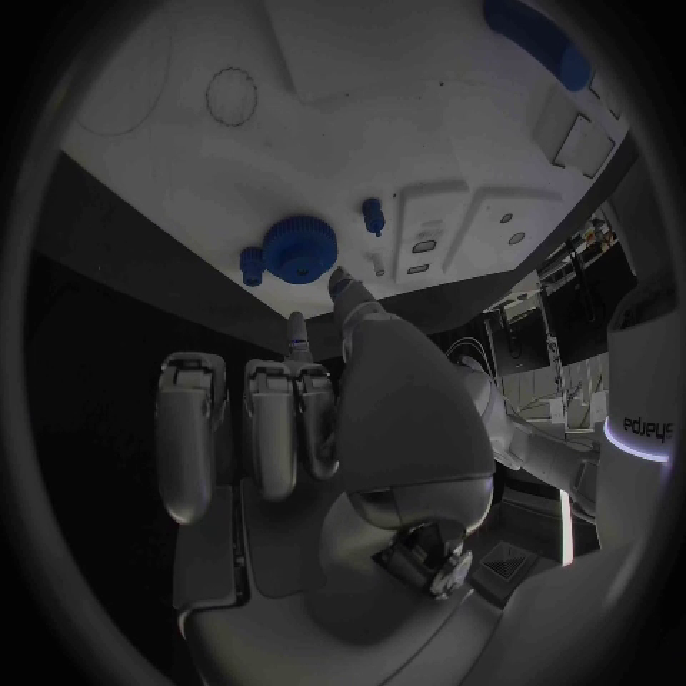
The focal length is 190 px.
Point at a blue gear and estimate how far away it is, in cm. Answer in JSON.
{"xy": [300, 250], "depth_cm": 13.1}
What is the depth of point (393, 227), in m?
0.145
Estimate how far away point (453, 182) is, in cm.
10.4
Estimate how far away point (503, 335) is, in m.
1.258
